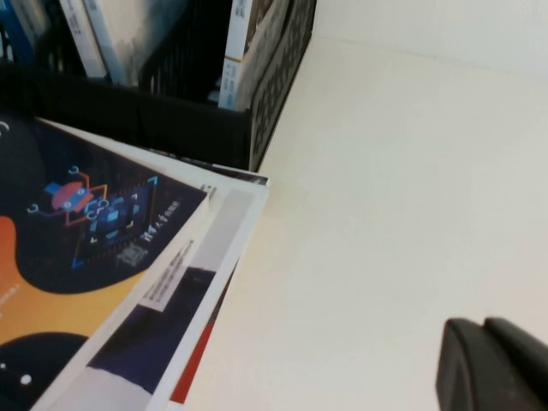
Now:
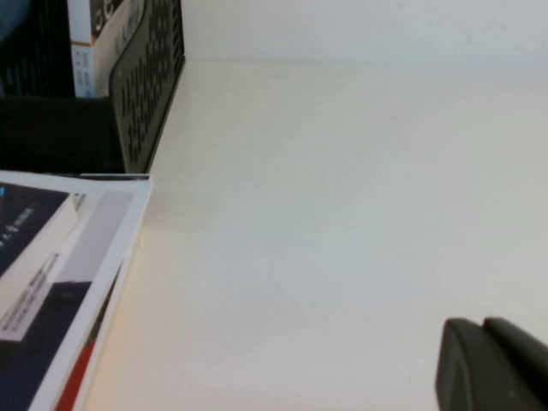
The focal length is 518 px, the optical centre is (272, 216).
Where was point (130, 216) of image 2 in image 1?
[249, 216]
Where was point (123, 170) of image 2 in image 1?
[247, 168]
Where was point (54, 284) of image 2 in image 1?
[188, 268]
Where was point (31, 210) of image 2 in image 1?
[177, 203]
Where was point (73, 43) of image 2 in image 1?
[226, 57]
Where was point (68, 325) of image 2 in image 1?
[196, 306]
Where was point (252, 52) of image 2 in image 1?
[375, 39]
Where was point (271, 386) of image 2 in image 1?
[336, 378]
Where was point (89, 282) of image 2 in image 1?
[214, 272]
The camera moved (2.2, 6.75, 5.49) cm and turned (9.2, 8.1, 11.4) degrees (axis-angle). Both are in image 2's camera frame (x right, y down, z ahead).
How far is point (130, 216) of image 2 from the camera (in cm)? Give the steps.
Match in image 1: (249, 216)
Lens distortion: small
Corrected for the turn = (249, 216) rotated by (-9.2, -8.1, -11.4) degrees = (183, 312)
Disparity in y = 312 - 216 = 96 px
Pixels from centre = 312 - 216 = 96 px
Depth = (focal length * move down - pixels from centre * move ahead) / disparity = (518 * 6.75 - 96 * 5.49) / 96 = (3496.5 - 527.04) / 96 = 2969.46 / 96 = 30.9 cm
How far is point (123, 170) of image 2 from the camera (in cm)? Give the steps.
Match in image 1: (247, 168)
Lens distortion: small
Corrected for the turn = (247, 168) rotated by (-9.2, -8.1, -11.4) degrees = (172, 264)
Disparity in y = 264 - 170 = 94 px
Pixels from centre = 264 - 216 = 48 px
Depth = (focal length * move down - pixels from centre * move ahead) / disparity = (518 * 6.75 - 48 * 5.49) / 94 = (3496.5 - 263.52) / 94 = 3232.98 / 94 = 34.4 cm
